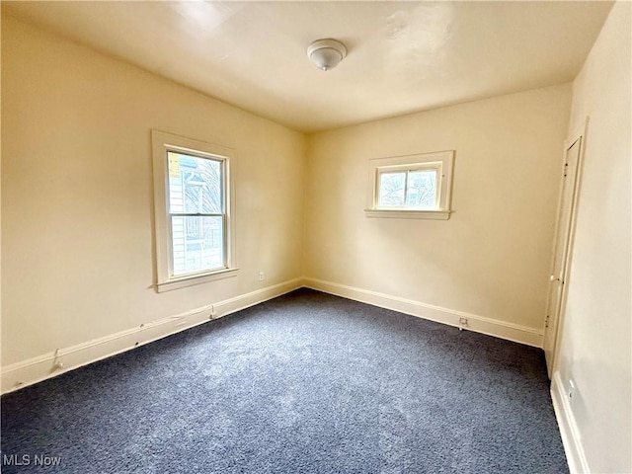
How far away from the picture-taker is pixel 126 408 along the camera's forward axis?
5.63 feet

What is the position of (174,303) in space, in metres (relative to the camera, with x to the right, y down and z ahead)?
(-1.48, 0.70, 2.76)

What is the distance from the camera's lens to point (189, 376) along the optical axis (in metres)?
2.07

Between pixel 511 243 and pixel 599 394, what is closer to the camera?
pixel 599 394

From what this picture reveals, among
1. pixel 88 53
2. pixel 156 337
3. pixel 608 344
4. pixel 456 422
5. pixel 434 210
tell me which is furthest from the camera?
pixel 434 210

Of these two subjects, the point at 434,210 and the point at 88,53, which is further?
the point at 434,210

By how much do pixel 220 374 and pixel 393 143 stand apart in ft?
10.5

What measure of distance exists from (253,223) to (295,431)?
2.52m

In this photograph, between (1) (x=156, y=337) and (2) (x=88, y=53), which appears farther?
(1) (x=156, y=337)

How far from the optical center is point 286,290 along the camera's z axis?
4219 mm

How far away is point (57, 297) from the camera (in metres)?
2.02

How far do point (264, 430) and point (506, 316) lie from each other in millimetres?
2648

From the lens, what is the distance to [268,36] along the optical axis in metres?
1.86

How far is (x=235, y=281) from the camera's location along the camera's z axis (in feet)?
11.1

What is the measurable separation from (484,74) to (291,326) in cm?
308

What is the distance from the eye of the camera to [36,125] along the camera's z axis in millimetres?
1855

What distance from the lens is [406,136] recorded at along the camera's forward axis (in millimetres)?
3326

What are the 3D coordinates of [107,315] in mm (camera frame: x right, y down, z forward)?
(-1818, 683, 2289)

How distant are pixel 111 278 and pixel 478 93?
390 centimetres

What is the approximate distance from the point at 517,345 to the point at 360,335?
1572mm

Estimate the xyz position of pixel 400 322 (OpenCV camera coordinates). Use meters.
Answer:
(1.02, 1.03, 3.17)

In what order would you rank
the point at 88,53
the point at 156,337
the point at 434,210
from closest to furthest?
the point at 88,53
the point at 156,337
the point at 434,210

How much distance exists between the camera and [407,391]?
1955 millimetres
